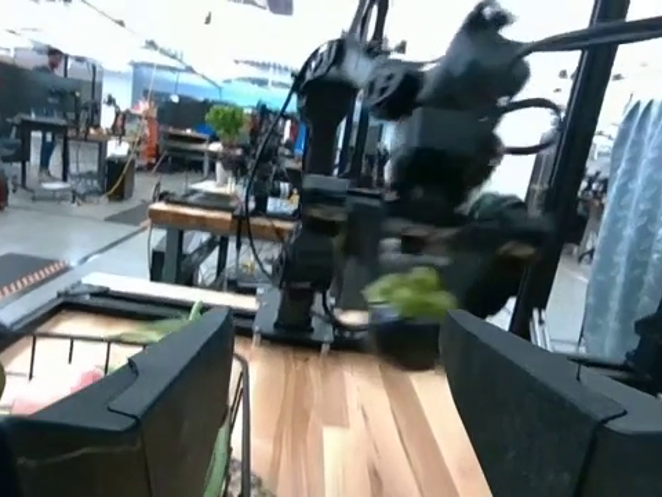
> Which is farther from the spot the photo was taken from, the surface at (59,253) or the surface at (214,222)?
surface at (59,253)
> Depth to the surface at (90,58), please. (in centimeters) Round it. Leave out the unit.
486
> What is the distance between the surface at (214,222) and the surface at (14,185), measured point to point? (in centimeters) Round it. Leave out the unit.
451
> What depth does the camera see the surface at (14,185) at? (in centimeters) Round it. Leave out the unit.
488
> Which of the surface at (36,231) and the surface at (64,140) is at the front, depth-wise?
surface at (36,231)
> From the viewpoint of this shot, is the surface at (305,459) under 100cm away? (Y/N)
Y
